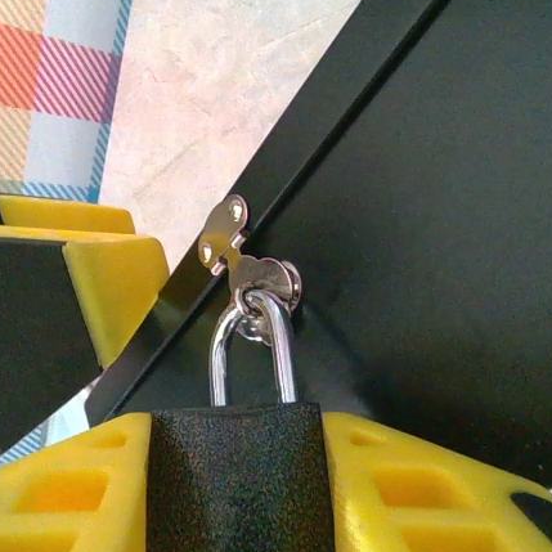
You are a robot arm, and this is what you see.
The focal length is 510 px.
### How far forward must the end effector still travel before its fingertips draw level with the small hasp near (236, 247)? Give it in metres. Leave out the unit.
0.043

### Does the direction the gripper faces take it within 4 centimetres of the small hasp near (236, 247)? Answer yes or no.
Yes.

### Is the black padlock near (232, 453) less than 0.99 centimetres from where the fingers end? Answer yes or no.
No.

